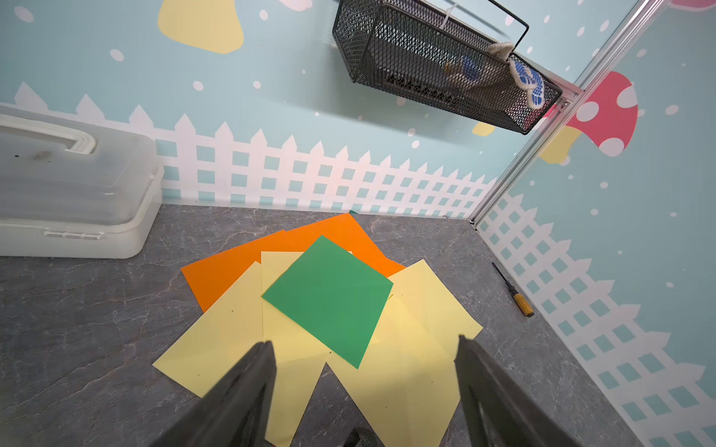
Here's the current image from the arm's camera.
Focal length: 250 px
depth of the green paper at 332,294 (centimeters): 47
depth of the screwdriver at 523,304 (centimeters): 63
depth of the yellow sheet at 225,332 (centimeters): 37
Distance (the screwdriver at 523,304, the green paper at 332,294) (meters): 0.50
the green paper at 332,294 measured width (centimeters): 19
